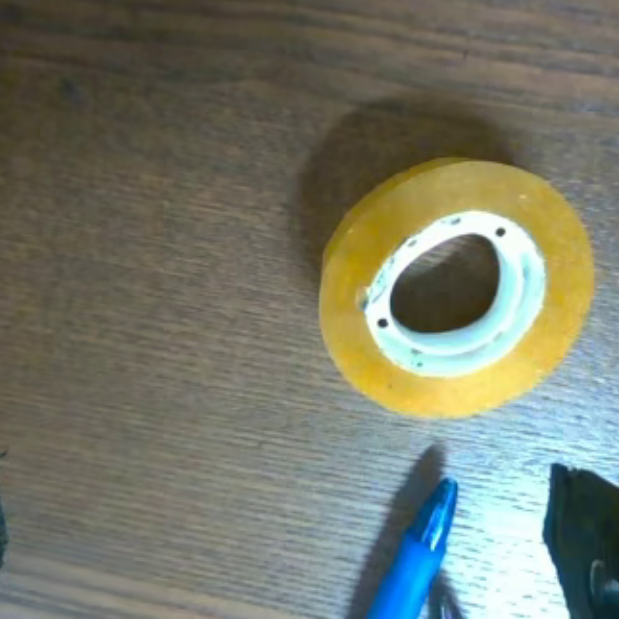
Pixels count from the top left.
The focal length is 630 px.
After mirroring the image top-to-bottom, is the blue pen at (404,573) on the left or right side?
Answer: Right.
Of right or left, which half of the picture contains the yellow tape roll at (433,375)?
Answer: Right.
